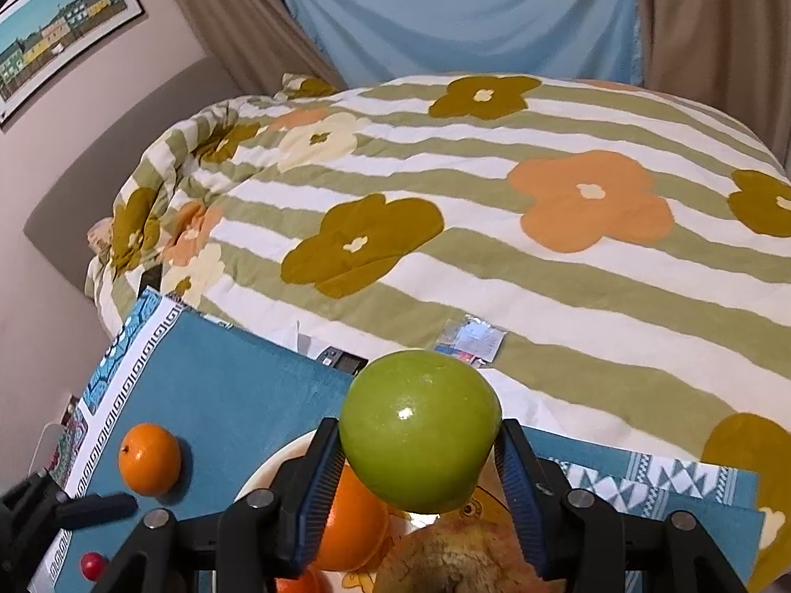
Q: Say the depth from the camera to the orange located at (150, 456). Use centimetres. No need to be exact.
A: Close to 20 cm.
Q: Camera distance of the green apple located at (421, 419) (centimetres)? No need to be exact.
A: The camera is 9 cm from the green apple located at (421, 419).
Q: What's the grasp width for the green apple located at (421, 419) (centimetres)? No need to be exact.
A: I'd put it at 4 cm.
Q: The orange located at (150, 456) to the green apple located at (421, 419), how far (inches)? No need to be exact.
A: I get 9 in.
